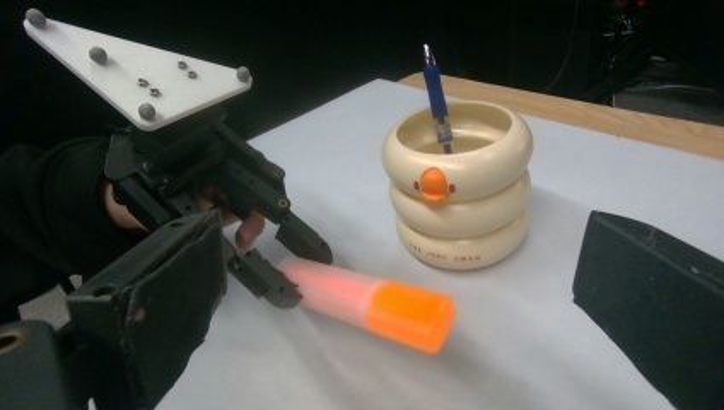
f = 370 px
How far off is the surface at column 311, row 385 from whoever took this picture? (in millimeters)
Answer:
235
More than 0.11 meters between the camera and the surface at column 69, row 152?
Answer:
Yep
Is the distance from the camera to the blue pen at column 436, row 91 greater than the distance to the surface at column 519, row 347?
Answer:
Yep
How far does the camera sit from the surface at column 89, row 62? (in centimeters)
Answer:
15.9
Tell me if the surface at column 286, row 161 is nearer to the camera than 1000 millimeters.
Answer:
Yep
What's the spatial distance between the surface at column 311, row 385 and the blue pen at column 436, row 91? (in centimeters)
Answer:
22.1
